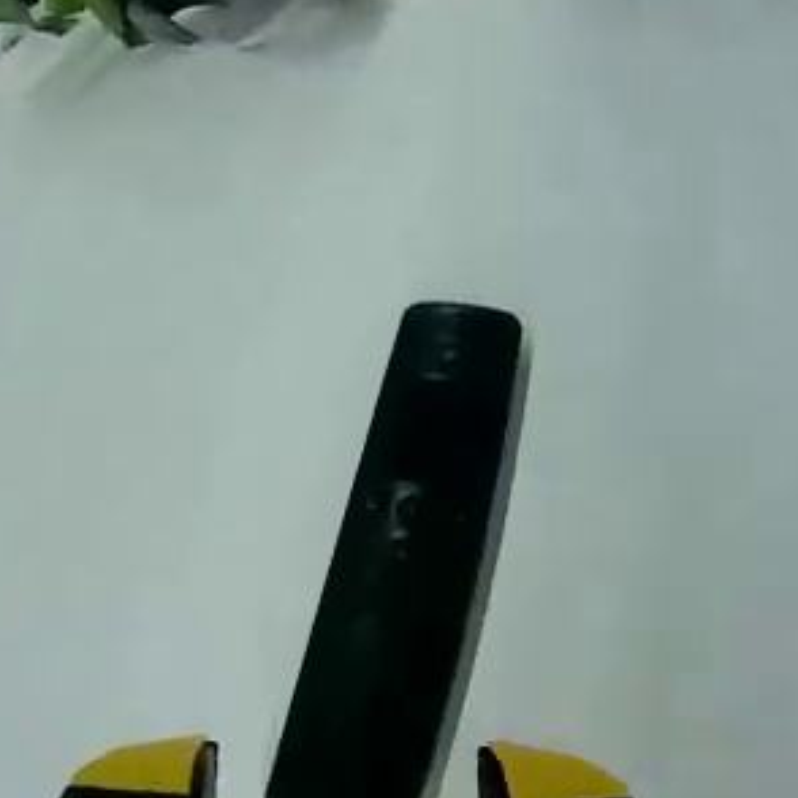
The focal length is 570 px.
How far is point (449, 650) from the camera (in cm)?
13.7
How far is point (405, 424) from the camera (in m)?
0.163
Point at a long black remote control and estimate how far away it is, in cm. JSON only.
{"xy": [367, 709], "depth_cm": 13.5}
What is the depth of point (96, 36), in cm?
41.6
